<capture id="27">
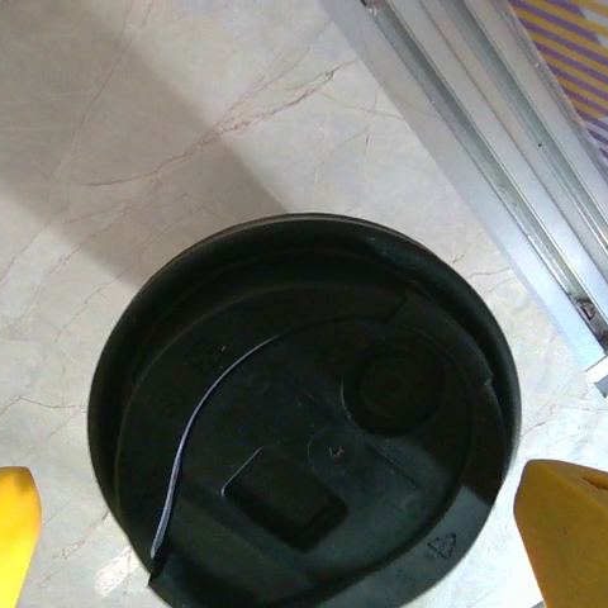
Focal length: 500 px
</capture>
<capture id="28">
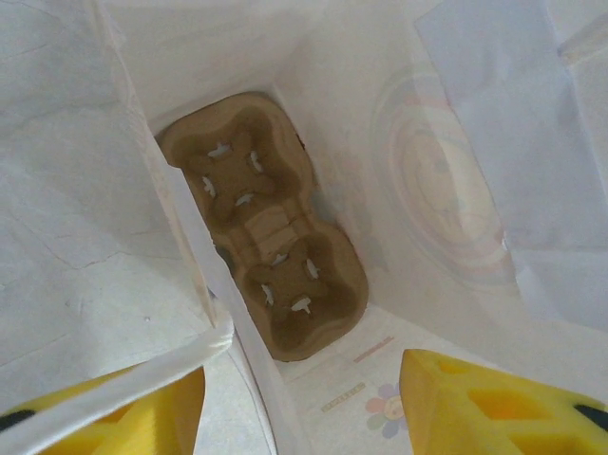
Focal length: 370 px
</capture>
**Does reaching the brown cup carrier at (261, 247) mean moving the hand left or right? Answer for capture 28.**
left

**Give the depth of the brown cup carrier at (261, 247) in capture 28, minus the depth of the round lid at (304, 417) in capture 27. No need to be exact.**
24 cm

